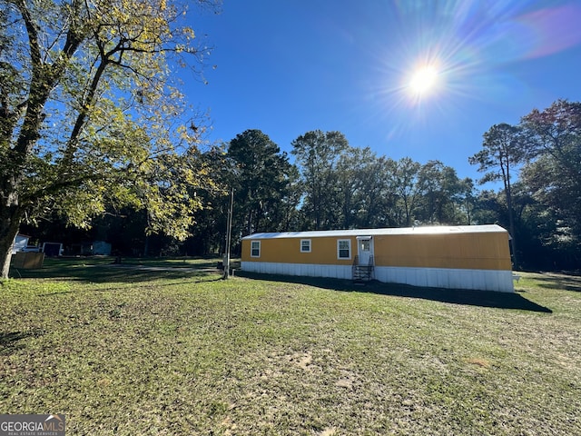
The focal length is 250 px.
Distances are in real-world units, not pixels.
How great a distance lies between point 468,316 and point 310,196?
26.3 meters

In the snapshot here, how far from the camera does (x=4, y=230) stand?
7.17 meters

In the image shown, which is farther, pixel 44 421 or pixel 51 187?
pixel 51 187

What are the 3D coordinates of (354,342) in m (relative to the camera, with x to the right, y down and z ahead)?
(1.31, 2.55, 5.16)

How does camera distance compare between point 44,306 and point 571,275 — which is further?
point 571,275

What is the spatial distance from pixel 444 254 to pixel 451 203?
26147mm

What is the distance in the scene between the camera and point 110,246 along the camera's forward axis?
3459 cm

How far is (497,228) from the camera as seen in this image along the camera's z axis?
1224cm

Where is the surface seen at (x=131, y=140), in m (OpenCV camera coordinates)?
(-3.95, -1.92, 6.27)

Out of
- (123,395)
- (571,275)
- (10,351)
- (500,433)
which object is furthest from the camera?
(571,275)

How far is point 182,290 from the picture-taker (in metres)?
10.1

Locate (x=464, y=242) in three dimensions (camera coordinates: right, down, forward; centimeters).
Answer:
(839, 116, 1222)

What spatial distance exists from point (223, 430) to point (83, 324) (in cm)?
497

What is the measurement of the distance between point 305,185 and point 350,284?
21097mm

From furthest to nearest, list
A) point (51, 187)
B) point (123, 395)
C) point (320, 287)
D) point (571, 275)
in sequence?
point (571, 275) → point (320, 287) → point (51, 187) → point (123, 395)

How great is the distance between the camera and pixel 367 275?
45.3 feet

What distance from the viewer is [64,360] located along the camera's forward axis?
4094 millimetres

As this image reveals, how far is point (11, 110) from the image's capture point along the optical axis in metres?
6.07

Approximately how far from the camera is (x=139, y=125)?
672 cm

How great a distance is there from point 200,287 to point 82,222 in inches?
194

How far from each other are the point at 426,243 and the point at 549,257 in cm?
2672

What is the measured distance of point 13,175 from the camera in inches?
246

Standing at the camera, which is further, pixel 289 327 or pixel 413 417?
pixel 289 327
